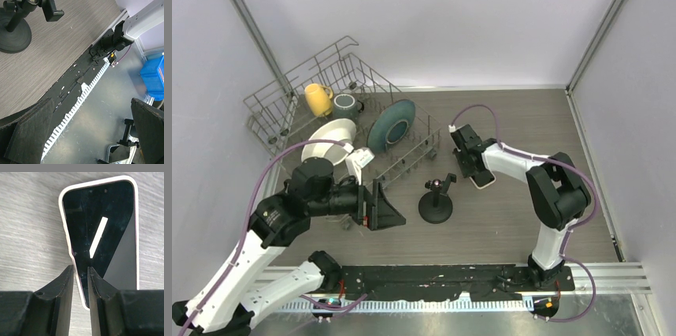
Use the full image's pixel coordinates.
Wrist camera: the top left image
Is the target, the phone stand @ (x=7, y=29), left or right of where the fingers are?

Left.

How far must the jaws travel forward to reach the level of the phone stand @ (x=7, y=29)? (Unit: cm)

About 22.5 cm.

